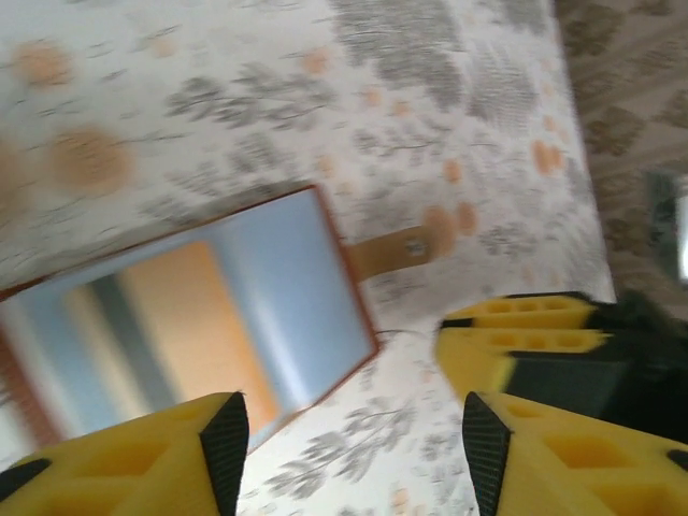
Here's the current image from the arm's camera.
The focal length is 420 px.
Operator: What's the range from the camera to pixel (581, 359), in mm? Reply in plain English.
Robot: Measured from the camera, pixel (581, 359) is 143 millimetres away.
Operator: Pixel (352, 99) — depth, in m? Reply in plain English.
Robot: The z-distance from the camera to pixel (352, 99) is 0.265 metres.
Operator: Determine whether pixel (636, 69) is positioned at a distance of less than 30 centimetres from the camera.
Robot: No.
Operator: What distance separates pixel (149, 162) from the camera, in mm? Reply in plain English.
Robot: Measured from the camera, pixel (149, 162) is 178 millimetres away.
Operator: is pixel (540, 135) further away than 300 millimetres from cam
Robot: Yes.
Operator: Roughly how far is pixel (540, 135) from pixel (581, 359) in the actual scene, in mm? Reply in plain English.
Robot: The segment joining pixel (540, 135) and pixel (581, 359) has a length of 374 millimetres.
